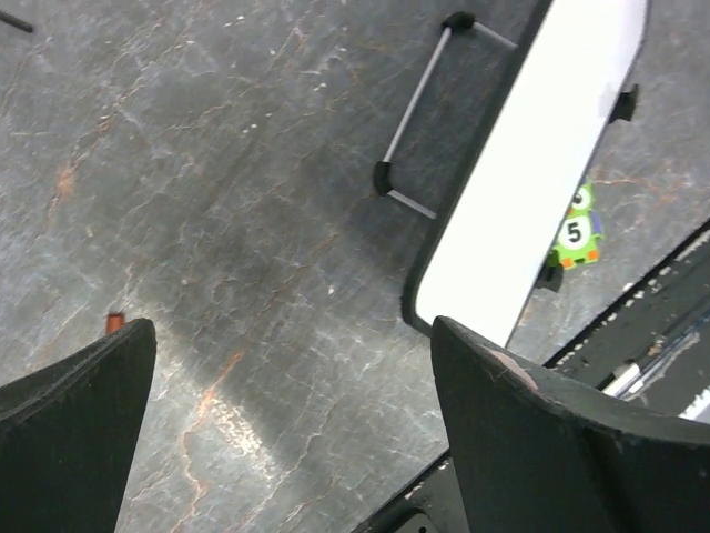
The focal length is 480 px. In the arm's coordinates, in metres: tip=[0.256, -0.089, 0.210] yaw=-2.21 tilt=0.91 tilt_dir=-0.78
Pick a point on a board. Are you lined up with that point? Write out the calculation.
Board: pixel (529, 189)
Going straight down, the gripper lands at: (245, 297)
Offset right in the picture ≈ 0.154 m
Offset up in the picture ≈ 0.064 m
Picture right, in the arm's axes = (cos(yaw), sin(yaw)) = (cos(-2.21), sin(-2.21)) = (-0.597, -0.803)
Picture up, in the arm's axes = (-sin(yaw), cos(yaw)) = (0.803, -0.597)
Move = offset right × picture right + offset up × picture up = 0.154 × (-0.597, -0.803) + 0.064 × (0.803, -0.597) = (-0.041, -0.162) m
Goal = tip + move = (0.256, -0.089) + (-0.041, -0.162) = (0.215, -0.251) m
Length of the move = √((-0.041)² + (-0.162)²) = 0.167 m
Lined up (within 0.02 m)? 0.167 ≥ 0.02, so no
